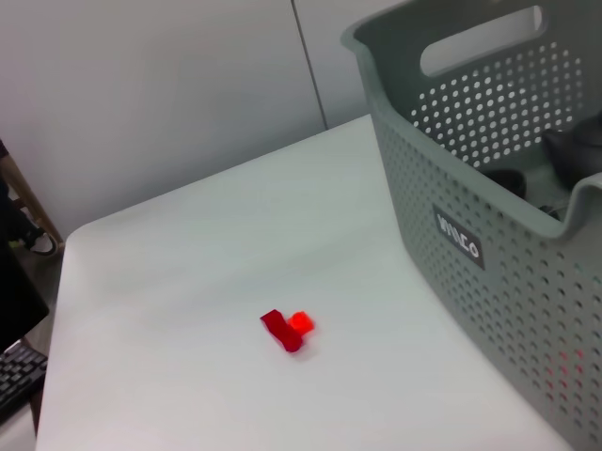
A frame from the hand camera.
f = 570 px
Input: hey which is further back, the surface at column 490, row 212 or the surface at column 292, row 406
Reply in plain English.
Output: Farther: the surface at column 292, row 406
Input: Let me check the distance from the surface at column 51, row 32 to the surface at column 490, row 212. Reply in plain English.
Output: It's about 58.6 centimeters.
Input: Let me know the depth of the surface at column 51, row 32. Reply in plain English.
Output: Roughly 66.2 centimeters from the viewpoint.
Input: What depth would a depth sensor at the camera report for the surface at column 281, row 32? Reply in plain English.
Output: Roughly 72.8 centimeters.
